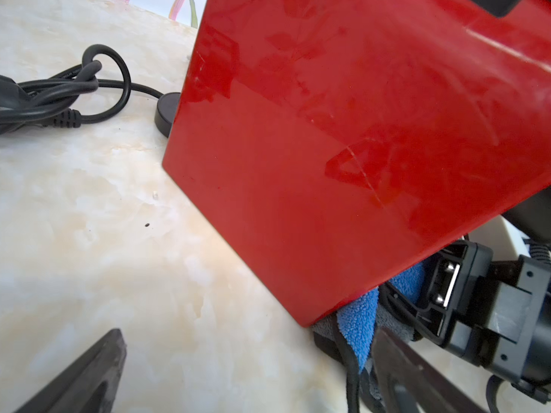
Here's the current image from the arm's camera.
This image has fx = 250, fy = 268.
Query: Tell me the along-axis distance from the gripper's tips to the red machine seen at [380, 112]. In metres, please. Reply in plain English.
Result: Only counting the approach direction, the red machine seen at [380, 112] is forward of the fingertip plane by 0.054m.
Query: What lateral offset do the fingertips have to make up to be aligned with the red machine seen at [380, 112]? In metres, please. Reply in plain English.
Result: The side-to-side move that centers the gripper on the red machine seen at [380, 112] is 0.057m right.
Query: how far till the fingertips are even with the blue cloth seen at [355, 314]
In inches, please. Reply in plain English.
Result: The approach-axis offset between the TCP and the blue cloth seen at [355, 314] is 1.9in.
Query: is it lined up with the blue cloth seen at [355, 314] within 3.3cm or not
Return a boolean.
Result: false
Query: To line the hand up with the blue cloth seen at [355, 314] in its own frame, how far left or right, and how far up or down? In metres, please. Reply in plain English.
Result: To line the gripper up with the blue cloth seen at [355, 314] in its own frame, it should move 0.066m right and 0.044m down.
